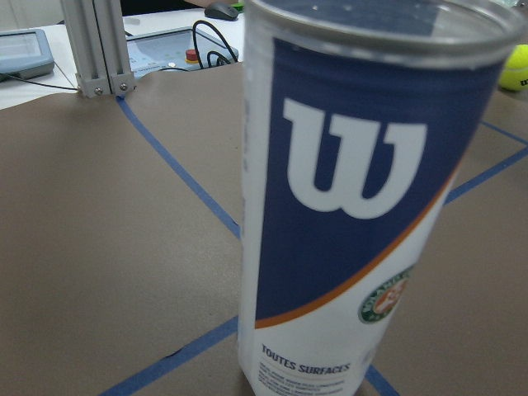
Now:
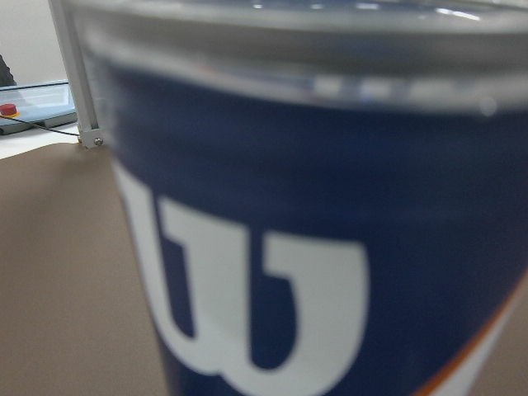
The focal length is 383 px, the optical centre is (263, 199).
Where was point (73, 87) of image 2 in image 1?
[75, 38]
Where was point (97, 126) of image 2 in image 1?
[97, 76]
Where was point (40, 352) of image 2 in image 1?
[101, 263]
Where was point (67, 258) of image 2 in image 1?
[100, 193]
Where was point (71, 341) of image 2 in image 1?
[125, 255]
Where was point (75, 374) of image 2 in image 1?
[136, 277]
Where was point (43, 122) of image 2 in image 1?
[18, 73]
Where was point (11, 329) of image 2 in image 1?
[70, 248]
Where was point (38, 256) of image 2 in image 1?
[73, 192]
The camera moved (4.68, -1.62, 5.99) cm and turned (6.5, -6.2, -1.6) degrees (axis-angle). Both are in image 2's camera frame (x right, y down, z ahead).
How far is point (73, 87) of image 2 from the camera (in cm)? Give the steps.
Same point in image 1: (75, 38)
Lens distortion: small
Corrected for the turn = (75, 38) rotated by (-6.5, 6.2, 1.6) degrees = (134, 89)
Shift in x = 134 - 73 = 61 px
Pixels from centre = 134 - 263 = -129 px
Depth = (focal length × move right - pixels from centre × move ahead) / shift = (383 × 4.68 - (-129) × 5.99) / 61 = (1792.44 - (-772.71)) / 61 = 2565.15 / 61 = 42.1 cm
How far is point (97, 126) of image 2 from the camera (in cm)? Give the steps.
Same point in image 1: (97, 76)
Lens distortion: small
Corrected for the turn = (97, 76) rotated by (-6.5, 6.2, 1.6) degrees = (151, 123)
Shift in x = 151 - 97 = 54 px
Pixels from centre = 151 - 263 = -112 px
Depth = (focal length × move right - pixels from centre × move ahead) / shift = (383 × 4.68 - (-112) × 5.99) / 54 = (1792.44 - (-670.88)) / 54 = 2463.32 / 54 = 45.6 cm
